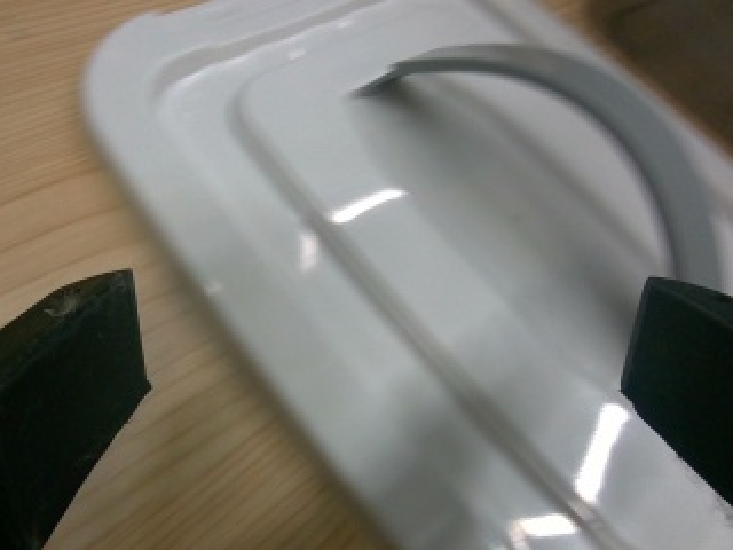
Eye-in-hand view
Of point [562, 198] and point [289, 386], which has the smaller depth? point [289, 386]
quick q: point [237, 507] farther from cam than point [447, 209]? no
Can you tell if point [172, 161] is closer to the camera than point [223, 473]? no
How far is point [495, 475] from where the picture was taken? ~122 mm
